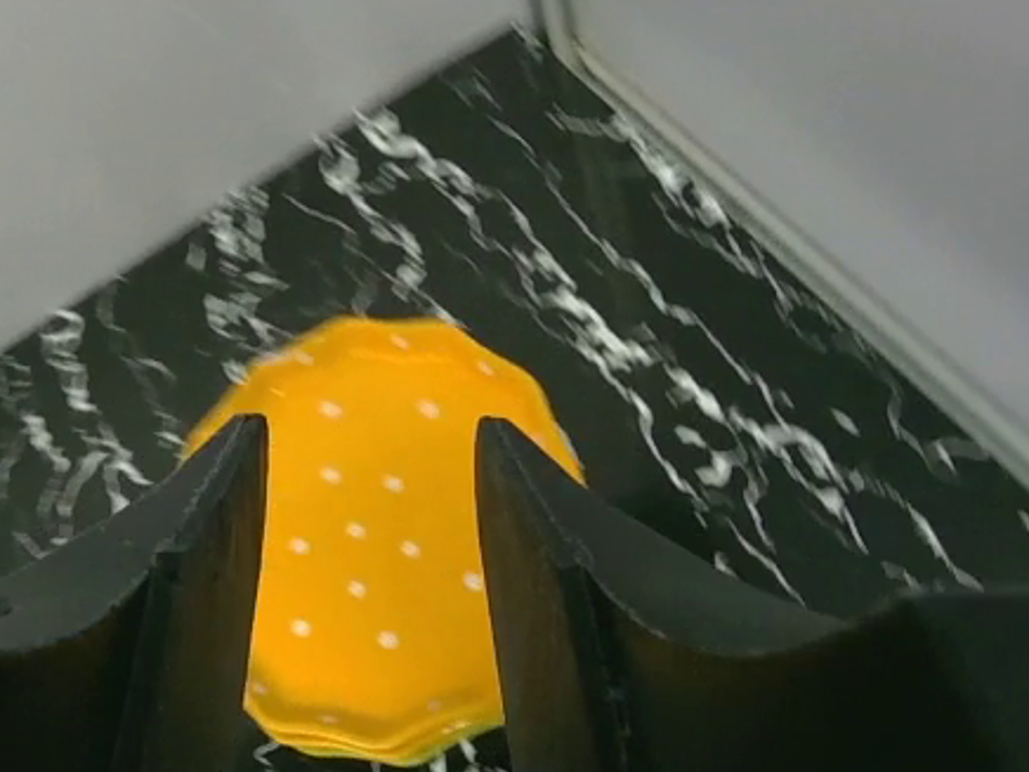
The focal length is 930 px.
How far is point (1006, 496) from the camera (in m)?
0.391
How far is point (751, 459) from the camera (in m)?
0.434
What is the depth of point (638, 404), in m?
0.466
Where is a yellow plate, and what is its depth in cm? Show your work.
Pixel: (374, 662)
Endpoints: (351, 318), (448, 744)
Size in pixels = sqrt((448 - 351)^2 + (744 - 318)^2) = 437 px
True size: about 20.0 cm
Depth = focal length * true size / size in pixels = 930 * 20.0 / 437 = 42.6 cm
